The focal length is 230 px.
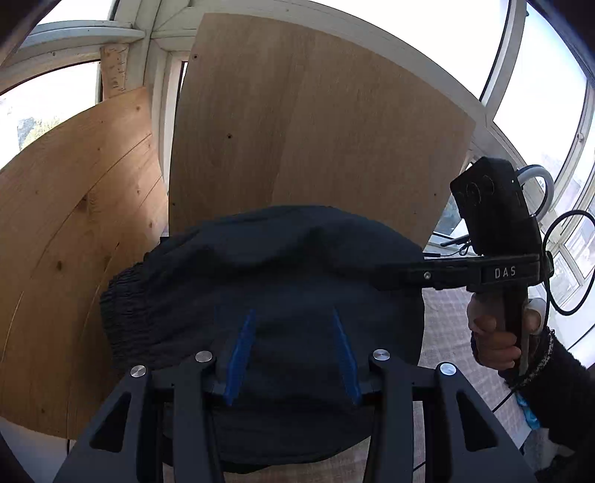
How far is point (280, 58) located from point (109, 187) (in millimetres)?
297

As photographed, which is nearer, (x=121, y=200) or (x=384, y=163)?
(x=121, y=200)

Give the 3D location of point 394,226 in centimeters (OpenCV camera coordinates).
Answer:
(20.2, -4.9, 41.9)

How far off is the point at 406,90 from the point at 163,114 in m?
0.44

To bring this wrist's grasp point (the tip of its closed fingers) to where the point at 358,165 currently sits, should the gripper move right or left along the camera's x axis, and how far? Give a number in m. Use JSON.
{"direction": "right", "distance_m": 0.107}

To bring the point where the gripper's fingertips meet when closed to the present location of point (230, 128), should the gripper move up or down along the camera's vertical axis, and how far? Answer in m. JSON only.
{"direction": "up", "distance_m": 0.212}

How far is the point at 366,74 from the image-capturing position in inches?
9.97

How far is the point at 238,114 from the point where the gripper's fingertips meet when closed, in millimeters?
283

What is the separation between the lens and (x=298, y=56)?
0.23 metres

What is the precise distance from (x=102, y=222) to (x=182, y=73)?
0.32 m

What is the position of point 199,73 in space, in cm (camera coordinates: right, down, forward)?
(-13.3, -25.3, 23.1)

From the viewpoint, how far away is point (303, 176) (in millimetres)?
343

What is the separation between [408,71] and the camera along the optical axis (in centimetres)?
24.7

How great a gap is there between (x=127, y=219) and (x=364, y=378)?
0.37m

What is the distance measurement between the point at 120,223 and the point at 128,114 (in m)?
0.18

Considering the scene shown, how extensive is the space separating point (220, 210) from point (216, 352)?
312 millimetres

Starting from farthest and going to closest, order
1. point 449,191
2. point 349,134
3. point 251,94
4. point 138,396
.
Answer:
point 449,191 > point 349,134 > point 251,94 > point 138,396

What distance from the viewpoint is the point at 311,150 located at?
321 millimetres

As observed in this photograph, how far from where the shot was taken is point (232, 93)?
25.8 centimetres

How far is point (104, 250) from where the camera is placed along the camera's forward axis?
0.22m

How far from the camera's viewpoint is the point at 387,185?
36.8 cm

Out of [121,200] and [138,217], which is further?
[138,217]

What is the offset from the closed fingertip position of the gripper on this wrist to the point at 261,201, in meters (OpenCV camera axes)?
(-0.051, -0.114, 0.229)

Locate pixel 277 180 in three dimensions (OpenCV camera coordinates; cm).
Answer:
(-2.3, -11.1, 34.3)

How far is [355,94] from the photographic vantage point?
0.897 feet

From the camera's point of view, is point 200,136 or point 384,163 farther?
point 384,163

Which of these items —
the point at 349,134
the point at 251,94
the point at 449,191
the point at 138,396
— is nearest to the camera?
the point at 138,396
